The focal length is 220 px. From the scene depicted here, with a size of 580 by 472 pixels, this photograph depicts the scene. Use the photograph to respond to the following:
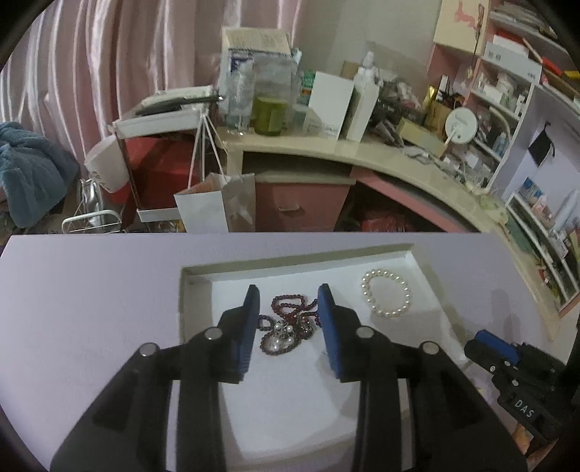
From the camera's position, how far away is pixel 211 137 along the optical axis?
0.412 meters

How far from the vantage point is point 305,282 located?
0.791 feet

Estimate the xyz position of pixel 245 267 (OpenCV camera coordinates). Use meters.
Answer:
(-0.046, 0.031, 0.225)

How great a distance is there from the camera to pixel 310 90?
1.714 ft

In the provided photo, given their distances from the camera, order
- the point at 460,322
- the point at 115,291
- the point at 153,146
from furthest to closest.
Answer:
the point at 153,146
the point at 460,322
the point at 115,291

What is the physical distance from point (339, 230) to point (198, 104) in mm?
766

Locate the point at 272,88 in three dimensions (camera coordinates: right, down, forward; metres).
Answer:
(-0.043, -0.382, 0.481)

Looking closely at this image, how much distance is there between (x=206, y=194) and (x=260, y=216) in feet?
0.760

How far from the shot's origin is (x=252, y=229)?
64.1 cm

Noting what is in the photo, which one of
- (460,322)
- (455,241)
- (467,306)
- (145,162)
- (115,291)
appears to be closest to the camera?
(115,291)

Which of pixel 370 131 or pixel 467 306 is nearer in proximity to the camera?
pixel 467 306

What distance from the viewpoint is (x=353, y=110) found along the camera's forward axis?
0.573 metres

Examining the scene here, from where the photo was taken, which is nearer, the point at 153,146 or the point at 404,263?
the point at 404,263

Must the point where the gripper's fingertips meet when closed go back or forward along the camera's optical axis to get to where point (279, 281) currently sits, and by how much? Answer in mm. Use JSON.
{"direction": "forward", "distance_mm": 106}

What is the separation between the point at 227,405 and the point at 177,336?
0.080 metres

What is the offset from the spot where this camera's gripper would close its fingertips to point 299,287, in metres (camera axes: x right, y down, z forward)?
(0.011, 0.019, 0.106)

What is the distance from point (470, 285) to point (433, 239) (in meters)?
0.113

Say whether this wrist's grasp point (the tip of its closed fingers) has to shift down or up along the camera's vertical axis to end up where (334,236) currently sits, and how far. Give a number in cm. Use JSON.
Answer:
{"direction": "up", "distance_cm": 3.6}

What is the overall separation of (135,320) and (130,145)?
53.7 cm

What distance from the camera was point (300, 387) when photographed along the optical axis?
0.543ft

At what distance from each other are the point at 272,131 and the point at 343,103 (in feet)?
0.715

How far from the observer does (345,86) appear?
0.491 metres

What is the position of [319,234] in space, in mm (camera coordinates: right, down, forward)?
(41, -4, 303)

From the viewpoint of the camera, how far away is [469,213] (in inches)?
19.84

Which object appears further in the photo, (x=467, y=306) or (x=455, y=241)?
(x=455, y=241)

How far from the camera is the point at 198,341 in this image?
0.230 ft

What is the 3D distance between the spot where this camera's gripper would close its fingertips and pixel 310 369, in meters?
0.100
